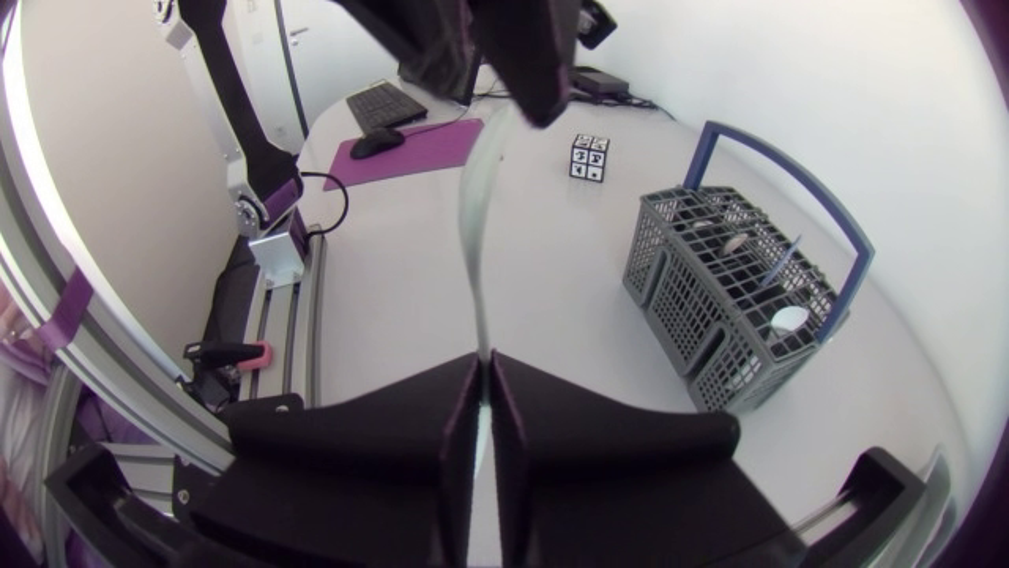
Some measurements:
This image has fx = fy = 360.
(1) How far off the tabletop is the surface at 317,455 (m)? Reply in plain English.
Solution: Its height is 0.263 metres.
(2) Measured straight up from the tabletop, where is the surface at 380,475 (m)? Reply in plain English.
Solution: It's 0.260 metres up.
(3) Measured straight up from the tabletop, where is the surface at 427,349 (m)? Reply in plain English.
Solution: Its height is 0.000 metres.
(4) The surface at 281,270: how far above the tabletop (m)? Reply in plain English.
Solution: It's 0.050 metres up.
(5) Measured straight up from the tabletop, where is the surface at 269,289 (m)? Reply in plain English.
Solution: It's 0.038 metres up.
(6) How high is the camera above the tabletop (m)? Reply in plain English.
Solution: It's 0.304 metres up.
